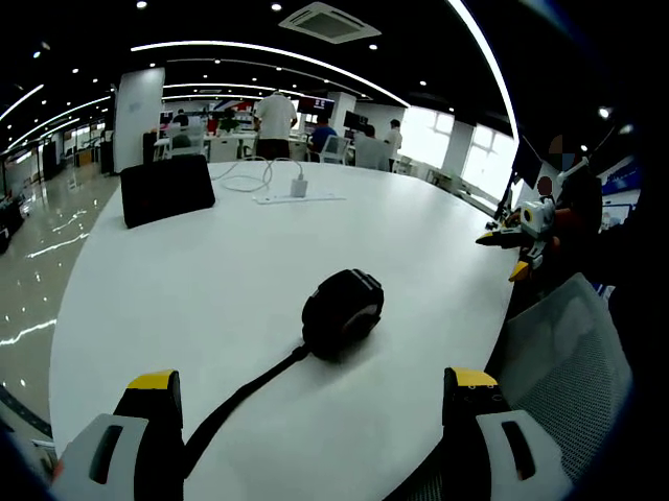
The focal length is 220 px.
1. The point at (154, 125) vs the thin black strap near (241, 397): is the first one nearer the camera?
no
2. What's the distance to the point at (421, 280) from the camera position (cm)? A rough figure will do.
about 39 centimeters
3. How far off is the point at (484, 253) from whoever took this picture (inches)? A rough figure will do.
about 25 inches
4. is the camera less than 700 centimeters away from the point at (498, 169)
yes
